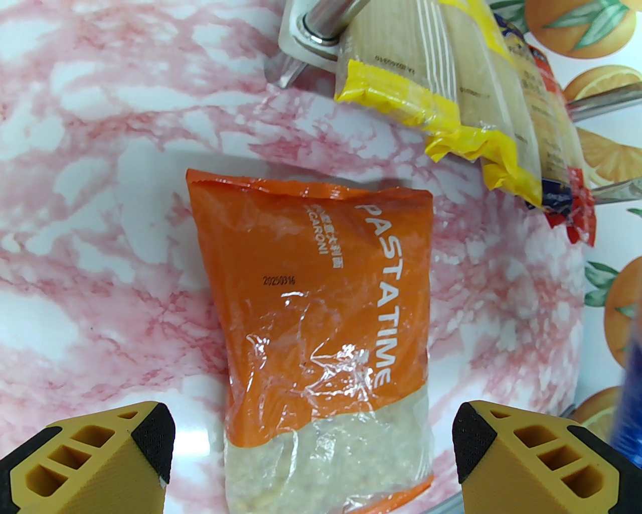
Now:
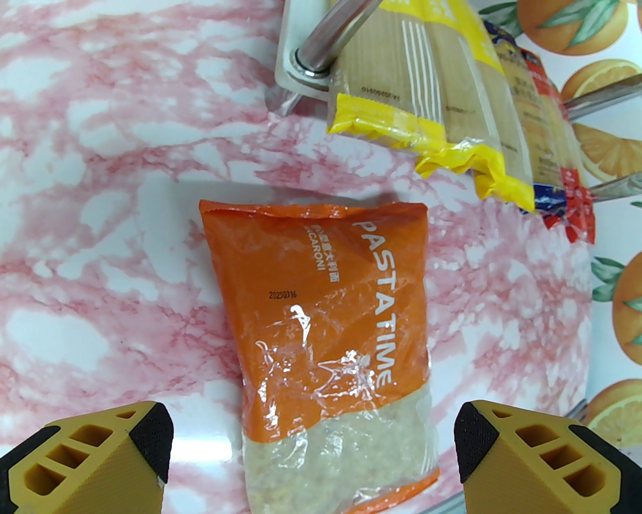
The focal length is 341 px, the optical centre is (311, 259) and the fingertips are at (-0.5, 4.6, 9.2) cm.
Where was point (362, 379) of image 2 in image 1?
[358, 377]
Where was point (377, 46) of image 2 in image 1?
[391, 18]
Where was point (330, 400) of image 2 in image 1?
[322, 399]
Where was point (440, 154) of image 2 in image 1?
[454, 136]
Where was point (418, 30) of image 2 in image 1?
[433, 8]
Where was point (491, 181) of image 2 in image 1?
[503, 170]
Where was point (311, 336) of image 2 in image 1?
[306, 327]
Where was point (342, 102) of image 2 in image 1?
[354, 68]
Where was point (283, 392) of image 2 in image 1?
[272, 390]
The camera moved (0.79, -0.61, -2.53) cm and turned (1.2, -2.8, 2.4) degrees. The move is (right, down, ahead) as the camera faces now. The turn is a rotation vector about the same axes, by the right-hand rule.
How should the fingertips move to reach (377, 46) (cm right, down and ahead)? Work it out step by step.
Match in image 1: (391, 18)
Lens distortion: too large to triangulate
Depth ≈ 19.5 cm
Right of the camera ≈ 4.5 cm
Down from the camera ≈ -14.6 cm
Offset = (right, down, depth) - fingertips = (4.5, -14.6, 19.5) - (-0.5, 4.6, 9.2) = (5.0, -19.2, 10.3) cm
Between the fingers? no
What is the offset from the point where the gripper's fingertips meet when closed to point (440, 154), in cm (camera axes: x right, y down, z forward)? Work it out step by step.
Match in image 1: (454, 136)
Lens distortion: too large to triangulate
Depth ≈ 21.3 cm
Right of the camera ≈ 8.8 cm
Down from the camera ≈ -7.2 cm
Offset = (right, down, depth) - fingertips = (8.8, -7.2, 21.3) - (-0.5, 4.6, 9.2) = (9.3, -11.8, 12.1) cm
Between the fingers? no
